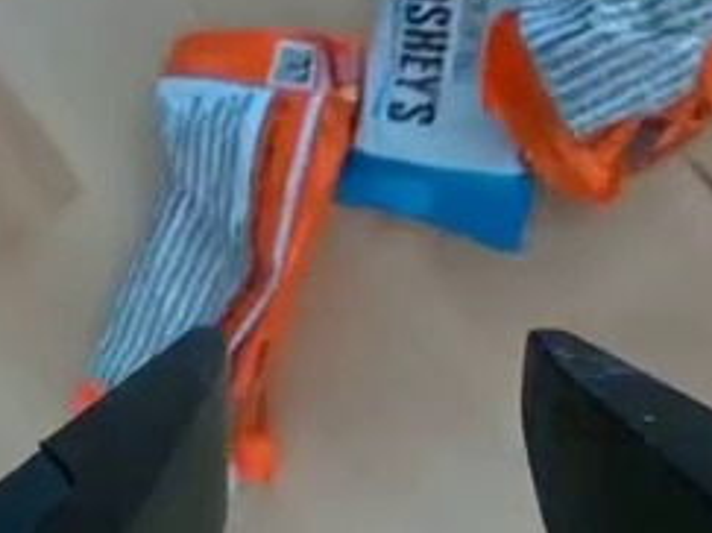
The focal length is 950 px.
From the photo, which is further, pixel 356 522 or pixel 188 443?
pixel 356 522

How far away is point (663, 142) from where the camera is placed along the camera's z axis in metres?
0.144

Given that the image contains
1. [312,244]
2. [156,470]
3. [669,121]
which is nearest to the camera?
[156,470]

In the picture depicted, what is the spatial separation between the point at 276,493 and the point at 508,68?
0.090 meters

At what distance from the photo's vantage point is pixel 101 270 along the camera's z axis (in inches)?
7.26

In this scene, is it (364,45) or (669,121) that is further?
(364,45)

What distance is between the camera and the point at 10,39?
18.4 centimetres

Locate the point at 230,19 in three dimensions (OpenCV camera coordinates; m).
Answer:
(-0.023, -0.045, 0.170)

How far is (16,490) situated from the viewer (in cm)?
6.9

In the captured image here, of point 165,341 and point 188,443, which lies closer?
point 188,443

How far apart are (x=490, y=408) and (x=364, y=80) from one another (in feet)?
0.196

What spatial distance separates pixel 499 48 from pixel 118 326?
8.5cm

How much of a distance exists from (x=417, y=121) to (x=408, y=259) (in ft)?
0.086

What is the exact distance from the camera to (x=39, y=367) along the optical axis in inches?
7.52

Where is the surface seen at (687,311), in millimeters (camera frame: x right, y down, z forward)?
(52, 7, 155)

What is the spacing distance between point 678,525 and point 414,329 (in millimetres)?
96

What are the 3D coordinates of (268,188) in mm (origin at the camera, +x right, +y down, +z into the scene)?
(-15, -13, 157)

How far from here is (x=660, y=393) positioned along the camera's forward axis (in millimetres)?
87

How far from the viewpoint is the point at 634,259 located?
156 mm

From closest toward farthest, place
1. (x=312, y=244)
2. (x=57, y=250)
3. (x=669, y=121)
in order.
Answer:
1. (x=669, y=121)
2. (x=312, y=244)
3. (x=57, y=250)

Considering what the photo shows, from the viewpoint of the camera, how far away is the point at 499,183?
0.149 metres

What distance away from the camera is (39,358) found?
0.626 feet

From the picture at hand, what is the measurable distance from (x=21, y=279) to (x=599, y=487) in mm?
138
